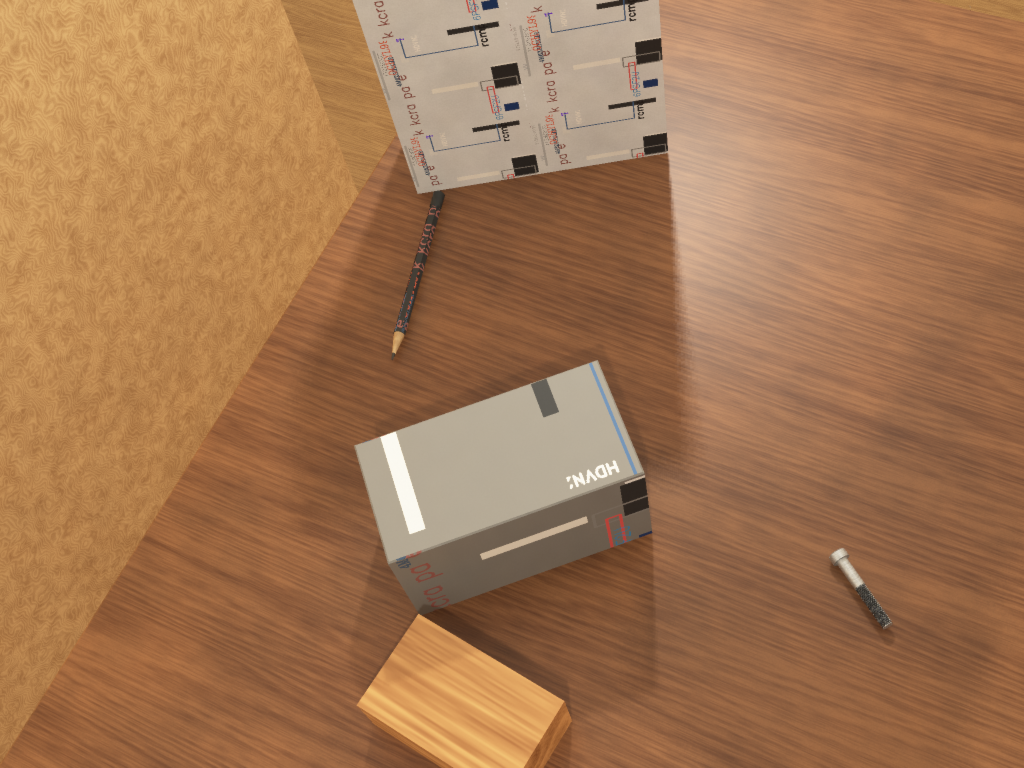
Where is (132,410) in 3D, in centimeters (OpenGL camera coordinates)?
(-34.2, -2.4, -118.1)

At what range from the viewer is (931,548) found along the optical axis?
0.660 metres

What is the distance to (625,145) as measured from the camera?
792 millimetres

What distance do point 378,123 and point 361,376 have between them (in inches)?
51.66

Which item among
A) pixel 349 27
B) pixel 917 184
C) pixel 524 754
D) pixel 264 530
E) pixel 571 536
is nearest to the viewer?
pixel 524 754

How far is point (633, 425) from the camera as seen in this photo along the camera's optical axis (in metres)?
0.716

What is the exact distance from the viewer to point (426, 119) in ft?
2.477

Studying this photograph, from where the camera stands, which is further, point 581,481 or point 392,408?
point 392,408

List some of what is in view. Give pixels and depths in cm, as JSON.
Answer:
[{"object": "box", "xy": [505, 488], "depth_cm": 62.5}, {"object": "pencil", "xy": [417, 270], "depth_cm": 77.8}]

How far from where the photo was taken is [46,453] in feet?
3.578

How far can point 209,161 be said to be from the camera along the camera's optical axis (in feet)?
3.816

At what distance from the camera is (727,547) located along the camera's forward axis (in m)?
0.675

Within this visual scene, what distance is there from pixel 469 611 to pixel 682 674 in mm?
114

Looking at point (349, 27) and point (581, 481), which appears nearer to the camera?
point (581, 481)

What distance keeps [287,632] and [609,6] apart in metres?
0.370

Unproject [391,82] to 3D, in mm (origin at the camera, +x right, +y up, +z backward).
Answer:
(-67, 167, -726)

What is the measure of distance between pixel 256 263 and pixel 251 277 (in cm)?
1.5

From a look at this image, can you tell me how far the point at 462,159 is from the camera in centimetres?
78.9
